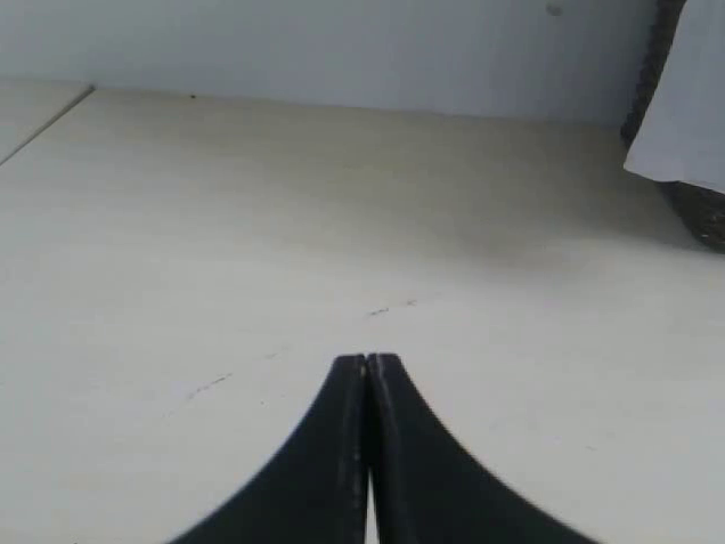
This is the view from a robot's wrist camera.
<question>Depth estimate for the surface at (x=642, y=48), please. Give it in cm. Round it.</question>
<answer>The depth is 59 cm.</answer>
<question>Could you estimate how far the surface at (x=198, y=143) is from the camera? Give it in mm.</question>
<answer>Looks like 563 mm.</answer>
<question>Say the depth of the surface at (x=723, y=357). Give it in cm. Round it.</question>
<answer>That's 37 cm.</answer>
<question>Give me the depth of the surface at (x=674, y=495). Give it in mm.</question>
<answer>I'd estimate 292 mm.</answer>
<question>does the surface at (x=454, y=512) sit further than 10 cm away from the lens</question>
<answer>No</answer>
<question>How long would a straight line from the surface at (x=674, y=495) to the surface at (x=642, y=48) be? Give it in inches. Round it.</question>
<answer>About 19 in, straight-line.</answer>
